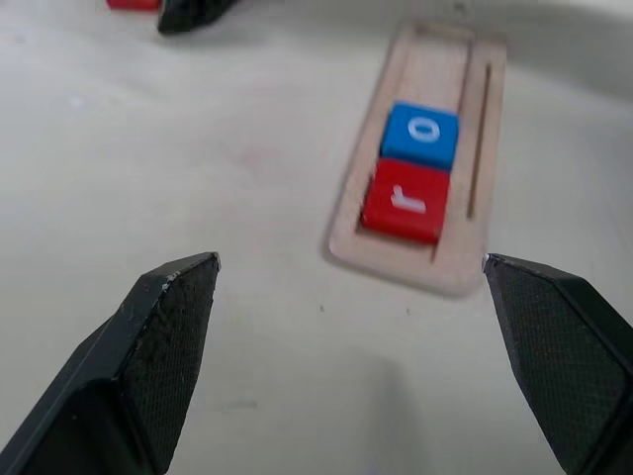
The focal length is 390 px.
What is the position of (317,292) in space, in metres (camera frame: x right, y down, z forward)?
(0.000, 0.019, 0.143)

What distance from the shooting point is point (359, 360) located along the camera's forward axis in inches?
5.02

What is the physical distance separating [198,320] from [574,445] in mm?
76

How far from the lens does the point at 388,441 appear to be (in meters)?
0.11

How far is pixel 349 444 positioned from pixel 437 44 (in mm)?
214

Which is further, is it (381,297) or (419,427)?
(381,297)

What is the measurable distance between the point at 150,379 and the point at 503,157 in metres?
0.17

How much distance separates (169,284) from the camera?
7.2 centimetres

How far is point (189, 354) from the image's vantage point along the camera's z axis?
0.261 feet

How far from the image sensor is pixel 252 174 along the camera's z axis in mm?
172

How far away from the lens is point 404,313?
138 millimetres

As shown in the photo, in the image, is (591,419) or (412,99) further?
(412,99)

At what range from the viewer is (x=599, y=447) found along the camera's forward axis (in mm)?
60

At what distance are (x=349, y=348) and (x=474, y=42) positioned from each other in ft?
0.64

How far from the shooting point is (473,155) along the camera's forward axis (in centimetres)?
17.5

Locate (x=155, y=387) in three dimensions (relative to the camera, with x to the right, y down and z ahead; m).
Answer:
(-0.027, 0.025, 0.065)

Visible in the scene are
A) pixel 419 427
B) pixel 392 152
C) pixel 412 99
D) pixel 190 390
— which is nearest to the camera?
pixel 190 390

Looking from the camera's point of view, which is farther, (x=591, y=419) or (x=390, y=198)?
(x=390, y=198)

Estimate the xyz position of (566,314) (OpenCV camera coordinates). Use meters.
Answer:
(0.045, 0.013, 0.069)

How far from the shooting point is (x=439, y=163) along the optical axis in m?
0.17

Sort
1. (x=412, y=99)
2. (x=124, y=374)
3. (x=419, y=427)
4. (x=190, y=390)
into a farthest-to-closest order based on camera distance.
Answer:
1. (x=412, y=99)
2. (x=419, y=427)
3. (x=190, y=390)
4. (x=124, y=374)

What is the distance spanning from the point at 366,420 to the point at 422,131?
122 mm
